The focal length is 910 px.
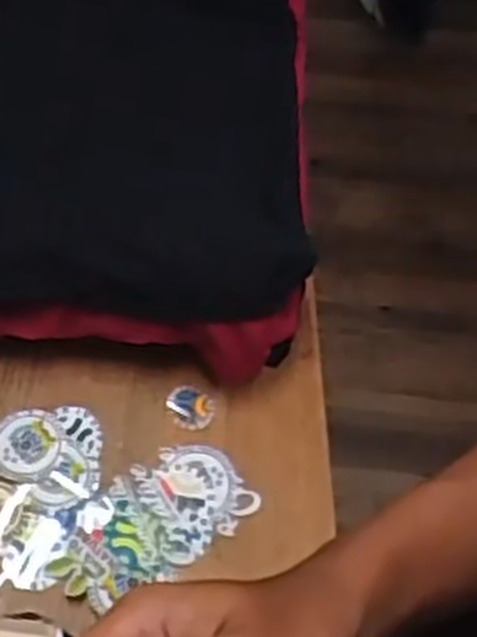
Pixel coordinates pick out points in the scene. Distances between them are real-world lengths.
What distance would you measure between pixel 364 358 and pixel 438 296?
0.757ft

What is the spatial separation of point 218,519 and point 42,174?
0.334 meters

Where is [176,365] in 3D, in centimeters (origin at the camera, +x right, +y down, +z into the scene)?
(-5.6, 4.0, 82.5)

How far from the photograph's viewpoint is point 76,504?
751 mm

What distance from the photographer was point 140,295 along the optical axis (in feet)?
2.534

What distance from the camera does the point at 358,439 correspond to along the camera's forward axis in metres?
1.718

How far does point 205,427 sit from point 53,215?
8.84 inches

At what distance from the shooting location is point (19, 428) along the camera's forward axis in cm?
77.0

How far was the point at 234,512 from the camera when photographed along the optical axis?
2.530 ft

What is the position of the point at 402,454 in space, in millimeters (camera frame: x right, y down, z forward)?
(281, 228, 1727)

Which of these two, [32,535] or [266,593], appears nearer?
[266,593]

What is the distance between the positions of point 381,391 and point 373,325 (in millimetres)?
137

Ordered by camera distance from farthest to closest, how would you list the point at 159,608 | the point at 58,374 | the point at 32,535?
the point at 58,374 → the point at 32,535 → the point at 159,608

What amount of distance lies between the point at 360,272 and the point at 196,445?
116.6cm

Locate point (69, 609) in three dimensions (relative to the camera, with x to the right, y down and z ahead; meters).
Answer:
(-0.127, 0.210, 0.709)

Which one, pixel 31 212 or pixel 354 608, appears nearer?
pixel 354 608

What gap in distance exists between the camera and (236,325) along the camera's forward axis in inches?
29.99

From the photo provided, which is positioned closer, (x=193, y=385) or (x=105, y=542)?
(x=105, y=542)

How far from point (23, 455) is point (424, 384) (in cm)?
116.7

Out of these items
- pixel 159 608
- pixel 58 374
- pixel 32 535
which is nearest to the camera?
pixel 159 608

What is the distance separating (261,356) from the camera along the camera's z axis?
2.570 feet

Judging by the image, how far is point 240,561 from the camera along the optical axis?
0.759 meters

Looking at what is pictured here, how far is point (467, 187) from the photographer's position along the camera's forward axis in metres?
2.087
